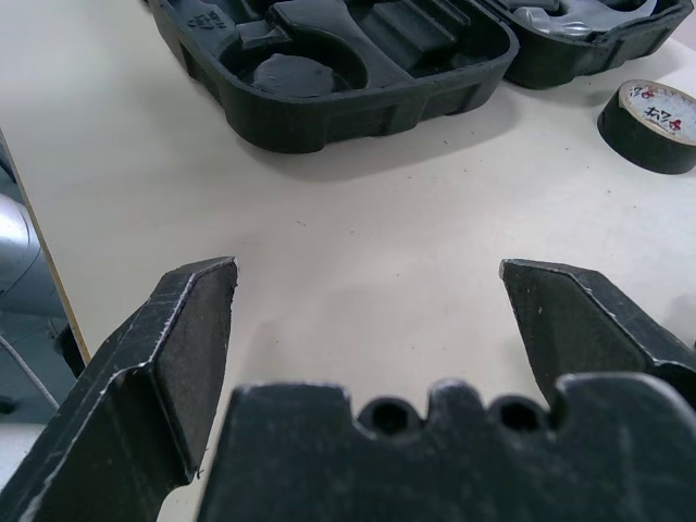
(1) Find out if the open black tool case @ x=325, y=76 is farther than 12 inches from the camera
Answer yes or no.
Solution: no
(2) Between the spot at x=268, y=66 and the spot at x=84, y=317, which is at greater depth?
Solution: My answer is the spot at x=268, y=66.
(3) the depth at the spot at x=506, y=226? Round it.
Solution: The spot at x=506, y=226 sits about 7 inches away.
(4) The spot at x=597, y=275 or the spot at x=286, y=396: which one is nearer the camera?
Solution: The spot at x=286, y=396.
